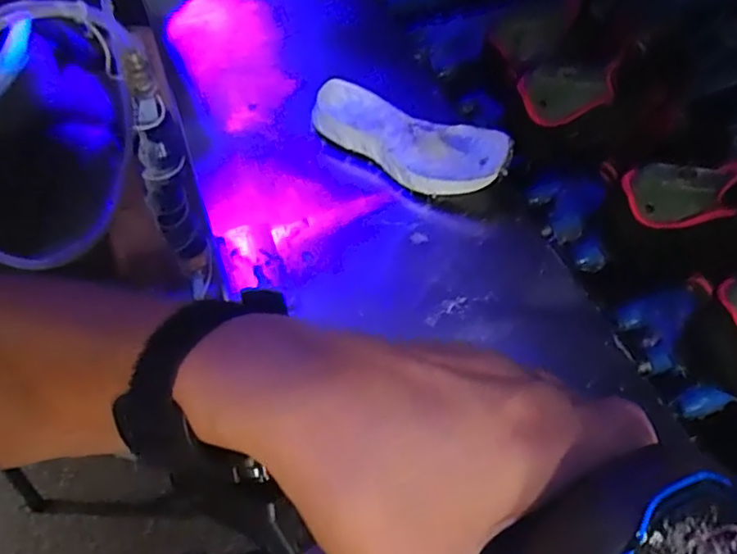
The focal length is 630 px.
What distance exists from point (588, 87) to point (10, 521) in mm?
1108

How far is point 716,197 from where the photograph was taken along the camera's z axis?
43.8 cm

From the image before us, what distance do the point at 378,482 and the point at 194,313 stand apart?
3.47 inches

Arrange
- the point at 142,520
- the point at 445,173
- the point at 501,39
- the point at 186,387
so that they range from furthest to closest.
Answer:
the point at 142,520 → the point at 501,39 → the point at 445,173 → the point at 186,387

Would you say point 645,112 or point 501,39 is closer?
point 645,112

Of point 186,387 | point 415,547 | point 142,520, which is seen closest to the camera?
point 415,547

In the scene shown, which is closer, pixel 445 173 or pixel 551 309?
pixel 551 309

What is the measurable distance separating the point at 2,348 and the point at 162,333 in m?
0.089

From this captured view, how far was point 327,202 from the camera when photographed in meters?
0.547

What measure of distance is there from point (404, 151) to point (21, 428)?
36.3 centimetres

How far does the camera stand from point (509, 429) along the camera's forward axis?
19.2 cm

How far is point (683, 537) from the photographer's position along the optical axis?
15.9cm

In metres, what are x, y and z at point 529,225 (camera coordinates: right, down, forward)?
(0.128, -0.041, 0.500)

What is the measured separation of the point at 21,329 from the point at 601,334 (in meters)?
0.350

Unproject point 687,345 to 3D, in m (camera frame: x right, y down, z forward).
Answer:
(0.223, 0.048, 0.438)

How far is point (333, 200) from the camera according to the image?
54.6 cm

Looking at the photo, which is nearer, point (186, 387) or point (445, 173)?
point (186, 387)

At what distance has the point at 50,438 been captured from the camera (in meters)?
0.259

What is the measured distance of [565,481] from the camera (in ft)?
0.620

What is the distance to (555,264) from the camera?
18.62 inches

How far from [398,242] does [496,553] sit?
315 mm

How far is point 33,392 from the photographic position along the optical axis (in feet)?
0.813

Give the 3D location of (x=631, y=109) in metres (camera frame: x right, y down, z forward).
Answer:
(0.222, -0.141, 0.528)
